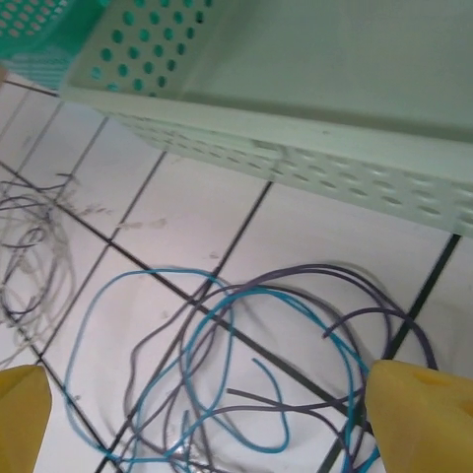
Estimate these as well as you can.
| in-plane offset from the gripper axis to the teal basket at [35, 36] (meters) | left by 0.104, then up by 0.079 |
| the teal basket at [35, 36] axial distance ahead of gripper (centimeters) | 20.2 |
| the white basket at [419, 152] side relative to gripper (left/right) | right |
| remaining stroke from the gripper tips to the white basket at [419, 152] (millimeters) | 36 |
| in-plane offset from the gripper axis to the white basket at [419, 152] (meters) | right by 0.057, then up by 0.047 |
